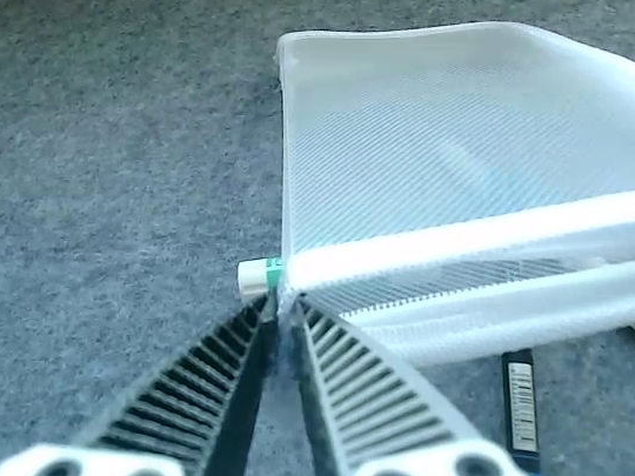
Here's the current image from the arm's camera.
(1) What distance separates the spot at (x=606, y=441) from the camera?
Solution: Close to 18 centimeters.
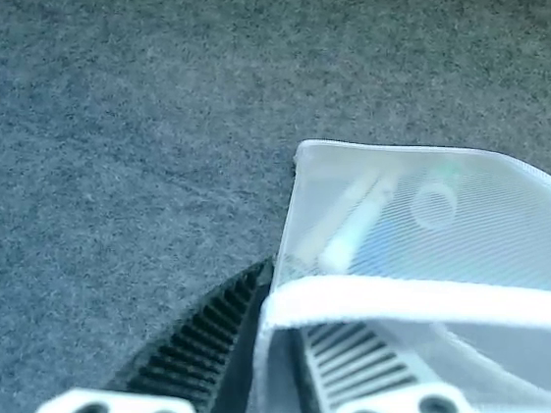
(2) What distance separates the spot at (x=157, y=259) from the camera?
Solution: Close to 27 centimeters.
